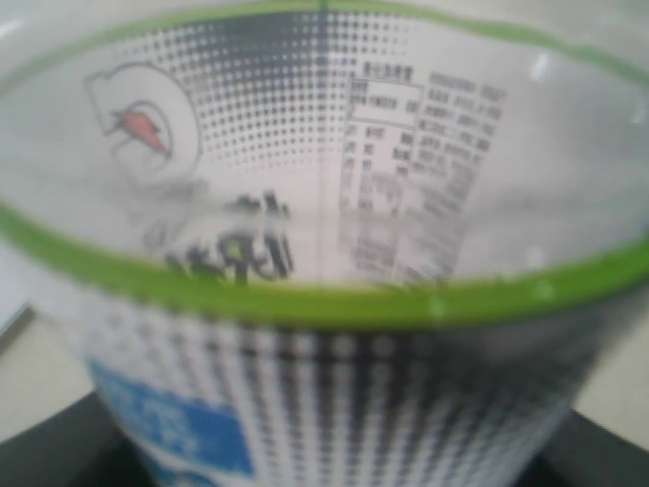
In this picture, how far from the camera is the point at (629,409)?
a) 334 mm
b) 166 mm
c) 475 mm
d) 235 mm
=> b
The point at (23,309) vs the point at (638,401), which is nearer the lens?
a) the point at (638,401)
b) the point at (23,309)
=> a
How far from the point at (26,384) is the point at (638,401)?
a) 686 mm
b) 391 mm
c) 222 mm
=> c
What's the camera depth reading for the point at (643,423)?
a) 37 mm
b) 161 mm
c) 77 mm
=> b
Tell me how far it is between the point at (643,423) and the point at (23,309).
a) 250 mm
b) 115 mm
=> a
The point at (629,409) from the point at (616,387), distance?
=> 9 mm
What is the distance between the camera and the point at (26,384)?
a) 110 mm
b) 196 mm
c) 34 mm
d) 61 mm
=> b
